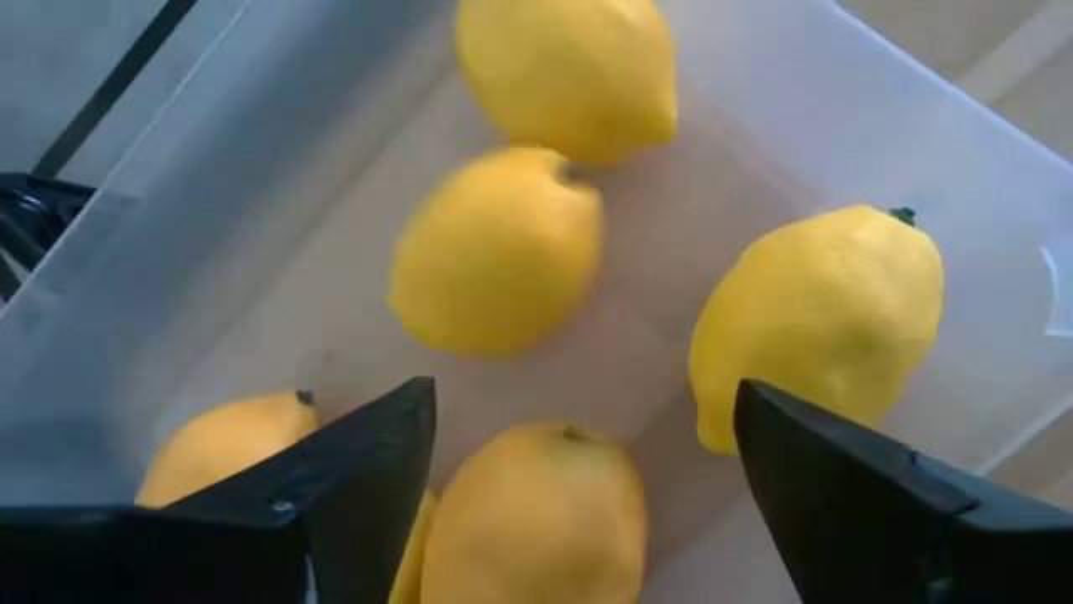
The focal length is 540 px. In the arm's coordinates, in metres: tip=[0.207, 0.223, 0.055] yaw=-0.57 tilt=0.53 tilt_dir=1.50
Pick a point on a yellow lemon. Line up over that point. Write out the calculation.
Yellow lemon: pixel (567, 59)
Spot straight below the gripper: (630, 388)
Error right in the picture: about -0.008 m
Error up in the picture: about 0.081 m
Picture right, in the arm's axes = (cos(yaw), sin(yaw)) = (cos(-0.57), sin(-0.57)) = (0.842, -0.540)
Picture up, in the arm's axes = (-sin(yaw), cos(yaw)) = (0.540, 0.842)
Move = error right * picture right + error up * picture up = -0.008 * (0.842, -0.540) + 0.081 * (0.540, 0.842) = (0.037, 0.073) m
Target = tip + move = (0.207, 0.223) + (0.037, 0.073) = (0.244, 0.296) m
Distance to move = sqrt(0.037^2 + 0.073^2) = 0.082 m
Lined up to begin with (within 0.02 m)? 0.082 >= 0.02, so no
